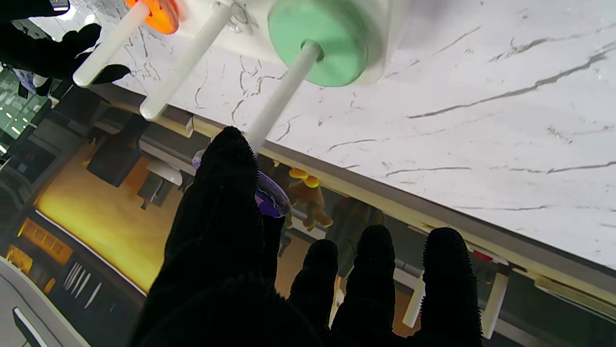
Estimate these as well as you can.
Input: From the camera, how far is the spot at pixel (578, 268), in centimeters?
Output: 50.7 cm
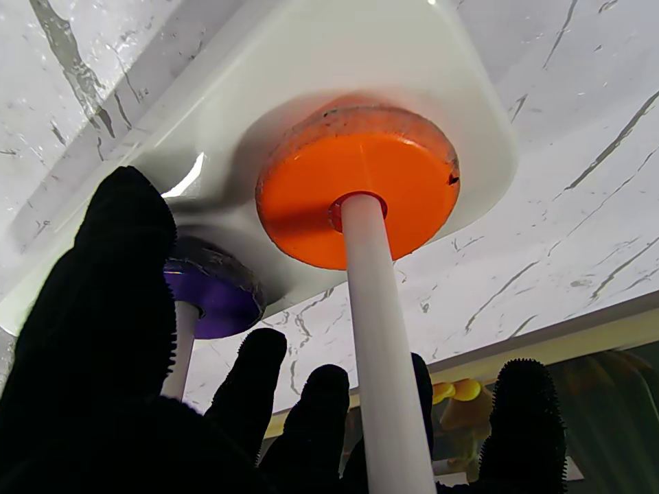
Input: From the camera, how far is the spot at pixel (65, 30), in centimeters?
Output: 9.7 cm
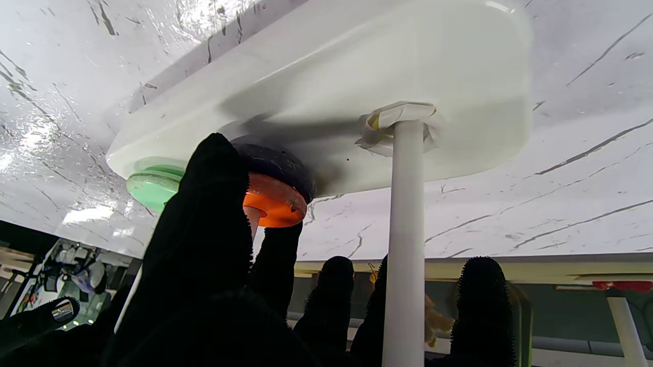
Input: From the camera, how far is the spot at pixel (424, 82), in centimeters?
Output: 8.3 cm
